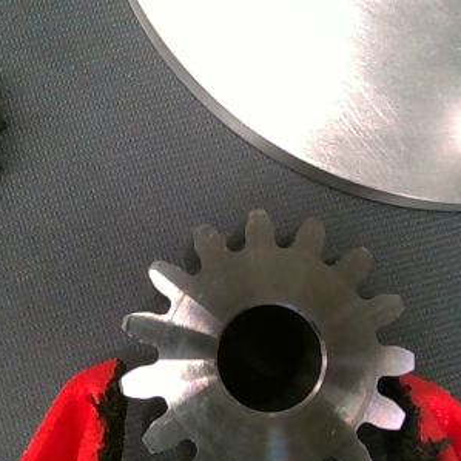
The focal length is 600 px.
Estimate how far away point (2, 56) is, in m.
0.111
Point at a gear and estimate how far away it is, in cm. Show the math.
Position in the image: (301, 323)
Edge pixels: (146, 446), (360, 296)
Span in the image = sqrt((360 - 146)^2 + (446 - 296)^2) = 261 px
Actual span: about 3.9 cm
Depth = focal length * actual span / span in the image = 600 * 3.9 / 261 = 9.0 cm
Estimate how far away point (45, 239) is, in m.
0.107
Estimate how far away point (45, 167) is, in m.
0.108
